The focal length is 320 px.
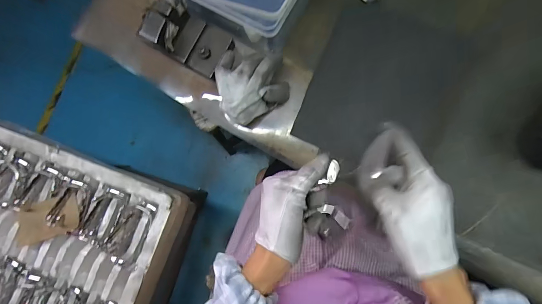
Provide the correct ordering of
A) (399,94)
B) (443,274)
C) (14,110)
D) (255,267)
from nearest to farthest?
(443,274) < (255,267) < (399,94) < (14,110)

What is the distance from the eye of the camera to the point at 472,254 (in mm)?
401

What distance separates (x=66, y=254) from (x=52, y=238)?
1.57 inches

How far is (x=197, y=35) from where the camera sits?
43.6cm

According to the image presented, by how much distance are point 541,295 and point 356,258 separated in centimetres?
22.0

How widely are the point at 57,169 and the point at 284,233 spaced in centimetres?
52.6

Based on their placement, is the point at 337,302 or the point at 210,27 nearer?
the point at 337,302

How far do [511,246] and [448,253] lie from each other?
17.8 centimetres

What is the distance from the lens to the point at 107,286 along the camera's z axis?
21.28 inches

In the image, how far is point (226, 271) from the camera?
316 mm

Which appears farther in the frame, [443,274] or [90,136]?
[90,136]

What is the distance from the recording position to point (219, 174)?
1297 mm

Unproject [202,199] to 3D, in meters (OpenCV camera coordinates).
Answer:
(-0.252, 0.173, 1.159)

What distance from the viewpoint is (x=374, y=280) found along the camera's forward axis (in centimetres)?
38.8

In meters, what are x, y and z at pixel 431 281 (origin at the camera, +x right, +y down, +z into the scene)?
(0.141, 0.114, 0.279)

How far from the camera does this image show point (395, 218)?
0.288 m

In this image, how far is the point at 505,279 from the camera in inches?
15.21

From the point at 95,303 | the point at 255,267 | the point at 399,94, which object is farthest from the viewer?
the point at 95,303

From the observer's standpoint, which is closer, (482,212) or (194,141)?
(482,212)

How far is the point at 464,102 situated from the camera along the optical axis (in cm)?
40.7

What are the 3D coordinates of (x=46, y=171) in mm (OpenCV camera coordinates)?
(-437, 38, 617)

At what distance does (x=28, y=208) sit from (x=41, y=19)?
152.9 centimetres

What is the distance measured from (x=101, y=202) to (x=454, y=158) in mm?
593
